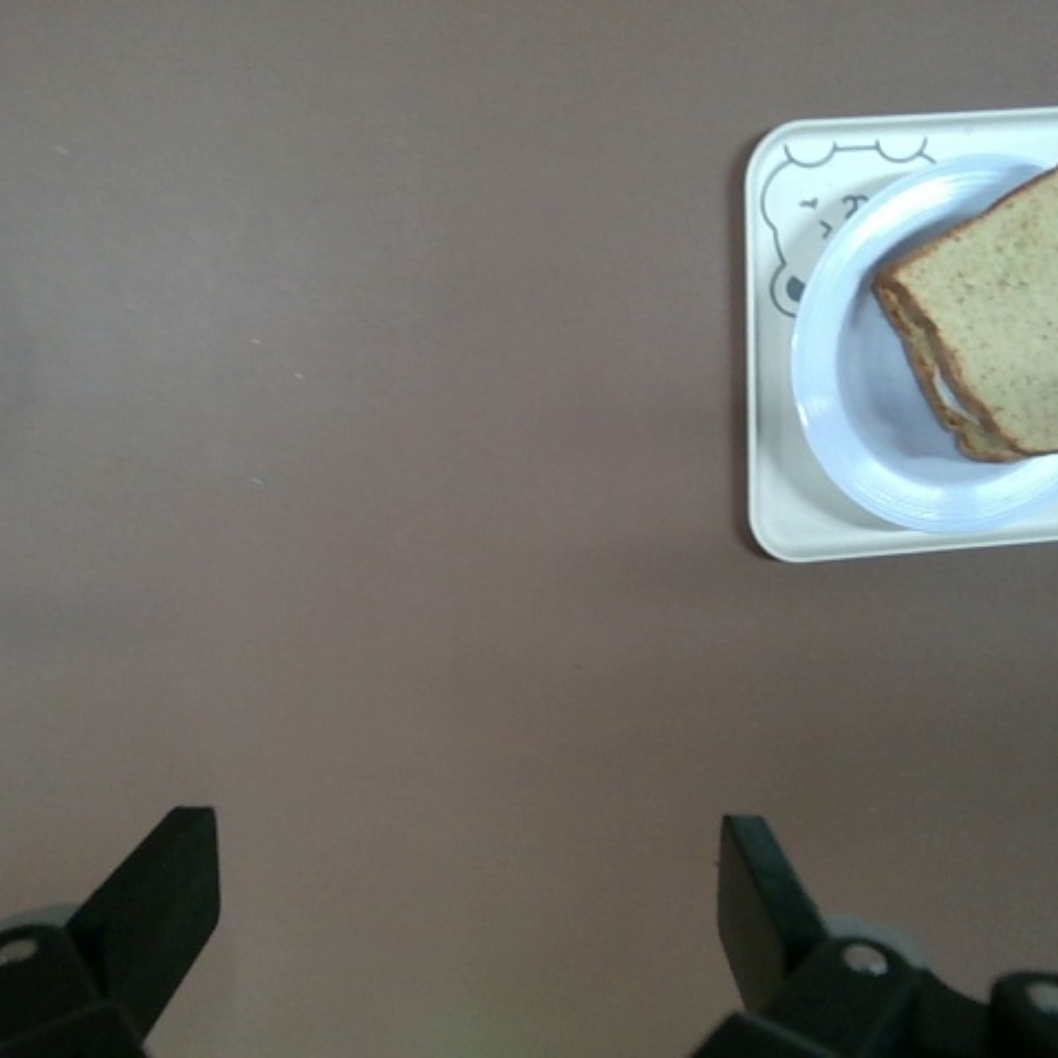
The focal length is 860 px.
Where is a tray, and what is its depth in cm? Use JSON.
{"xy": [814, 170], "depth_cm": 51.4}
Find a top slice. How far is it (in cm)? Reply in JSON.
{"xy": [1043, 318], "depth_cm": 46.5}
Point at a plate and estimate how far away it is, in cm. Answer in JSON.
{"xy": [878, 439], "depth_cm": 54.3}
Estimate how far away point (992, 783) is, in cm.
61.0
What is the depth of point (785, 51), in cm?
50.0
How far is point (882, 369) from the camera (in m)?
0.541
